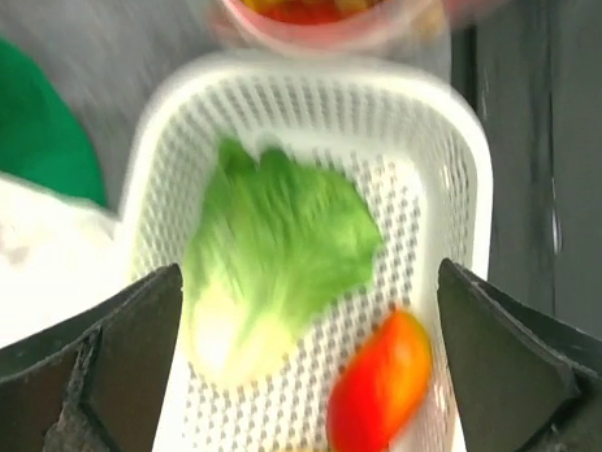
### farther from camera: the spot at (307, 222) than the spot at (588, 68)? (Y/N)
N

### What distance is the spot at (11, 326) from the camera at, in inches?
16.3 inches

### How far does the spot at (273, 429) lie from the point of view of this shot, in inches?
15.8 inches

### Are the camera and the spot at (155, 265) separated by more than 35 inches? (Y/N)
N

